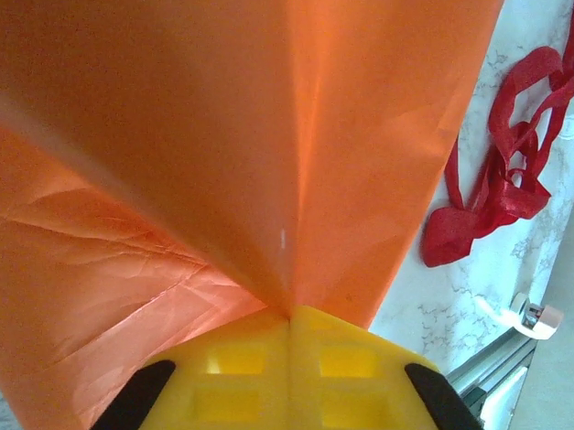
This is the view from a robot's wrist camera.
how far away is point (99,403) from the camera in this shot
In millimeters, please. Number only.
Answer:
102
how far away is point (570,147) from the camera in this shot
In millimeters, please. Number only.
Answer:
355
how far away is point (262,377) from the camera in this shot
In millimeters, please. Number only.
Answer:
61
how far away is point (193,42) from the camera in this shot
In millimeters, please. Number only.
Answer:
93
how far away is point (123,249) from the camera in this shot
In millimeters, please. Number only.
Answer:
97
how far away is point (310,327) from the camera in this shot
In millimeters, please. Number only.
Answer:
78
